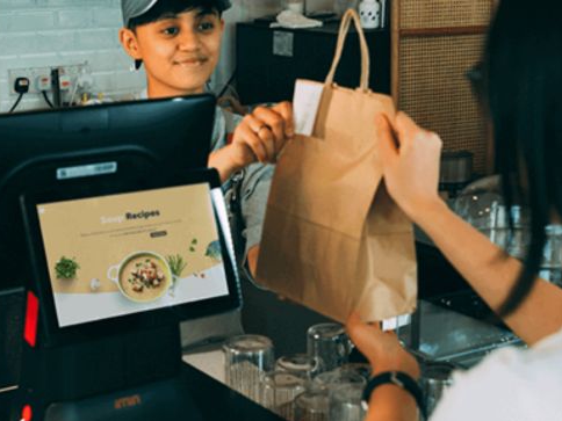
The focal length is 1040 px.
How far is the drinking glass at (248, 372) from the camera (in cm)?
155.9
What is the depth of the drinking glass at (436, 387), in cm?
140.8
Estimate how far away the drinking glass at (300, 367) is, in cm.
151.9
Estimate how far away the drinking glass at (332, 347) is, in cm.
156.3
